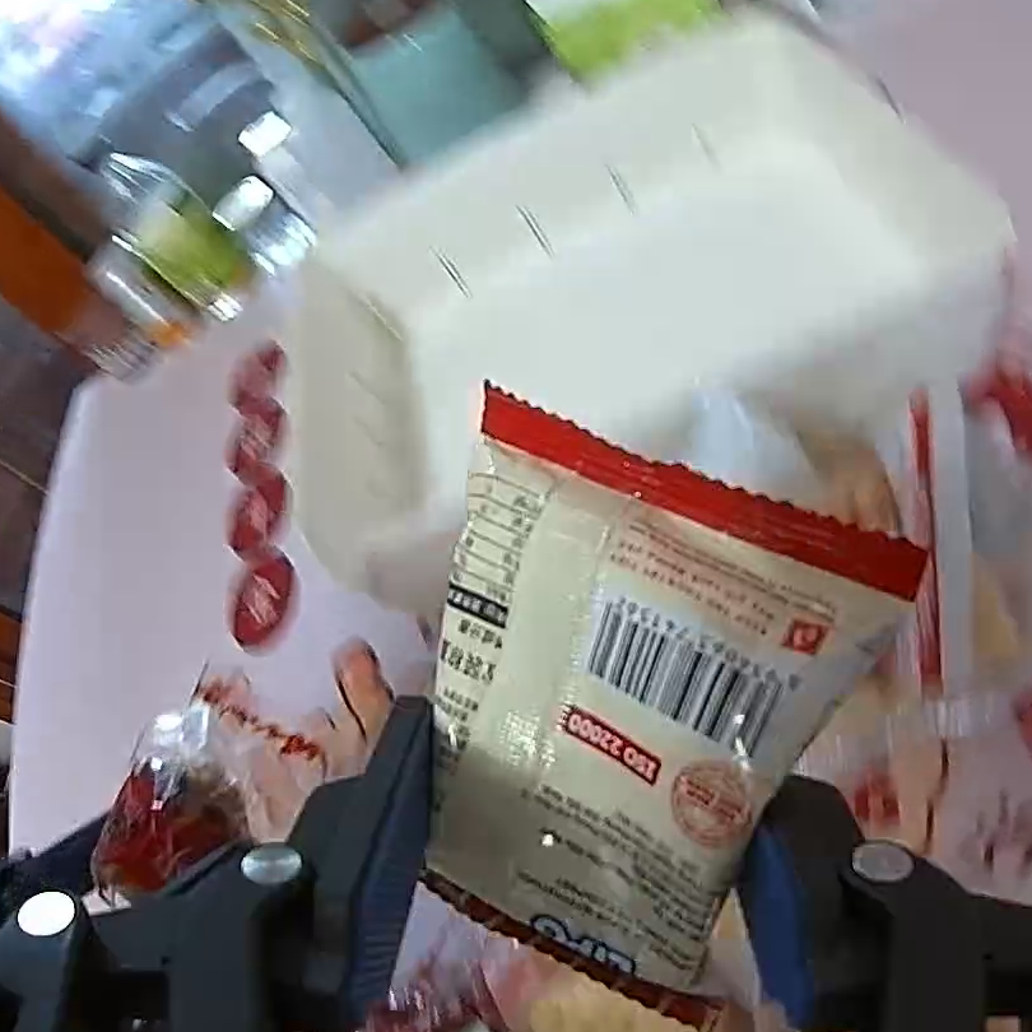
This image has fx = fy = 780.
### What's the physical length of the barcode in m?
Roughly 0.025 m

### will need to grip the barcode, how wide is it
(Unit: m)
Roughly 0.011 m

### Between the barcode and the white bin, what's closest to the camera?
The barcode

